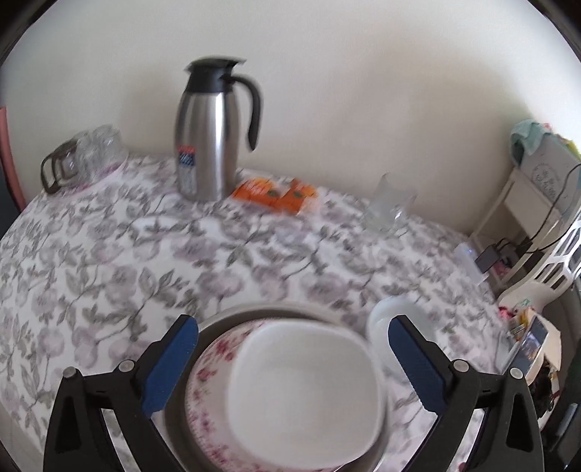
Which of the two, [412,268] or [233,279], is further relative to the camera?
[412,268]

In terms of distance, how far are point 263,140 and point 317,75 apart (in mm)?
201

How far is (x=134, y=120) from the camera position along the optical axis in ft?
1.573

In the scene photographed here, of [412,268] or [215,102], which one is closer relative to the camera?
[215,102]

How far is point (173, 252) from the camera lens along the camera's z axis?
0.335 m

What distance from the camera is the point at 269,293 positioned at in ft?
1.058

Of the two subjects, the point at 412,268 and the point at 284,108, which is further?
the point at 284,108

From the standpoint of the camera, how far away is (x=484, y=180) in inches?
19.47

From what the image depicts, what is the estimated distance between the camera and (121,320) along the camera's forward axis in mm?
237

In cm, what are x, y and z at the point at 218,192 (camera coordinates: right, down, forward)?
(-14.0, -8.6, 43.6)

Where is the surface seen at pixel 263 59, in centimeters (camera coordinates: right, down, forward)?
(-5.7, -38.3, 39.1)

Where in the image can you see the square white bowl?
(304, 391)

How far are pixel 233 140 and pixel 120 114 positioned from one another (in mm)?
430

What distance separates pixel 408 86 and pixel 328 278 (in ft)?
1.499

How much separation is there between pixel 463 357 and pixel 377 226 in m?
0.315

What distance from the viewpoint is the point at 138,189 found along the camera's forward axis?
428 millimetres

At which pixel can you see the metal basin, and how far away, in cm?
(214, 323), 22.0 cm

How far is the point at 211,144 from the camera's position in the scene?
36.2 centimetres

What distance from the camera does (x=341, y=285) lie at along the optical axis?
35.6cm

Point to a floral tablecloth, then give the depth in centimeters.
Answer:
[105, 256], 29.3 centimeters
